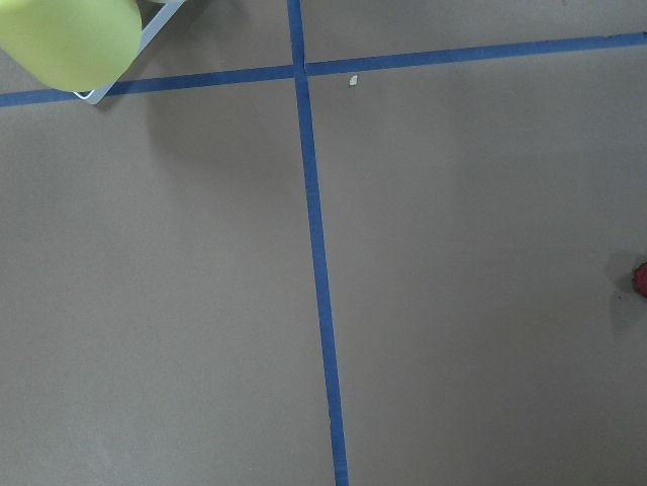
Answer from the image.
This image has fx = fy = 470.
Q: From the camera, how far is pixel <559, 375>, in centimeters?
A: 35.6 centimeters
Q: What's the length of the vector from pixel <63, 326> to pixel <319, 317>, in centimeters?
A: 19.2 centimeters
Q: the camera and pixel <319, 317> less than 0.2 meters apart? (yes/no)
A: no
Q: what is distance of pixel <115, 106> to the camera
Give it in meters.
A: 0.352 meters
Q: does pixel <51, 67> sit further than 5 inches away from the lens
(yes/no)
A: yes
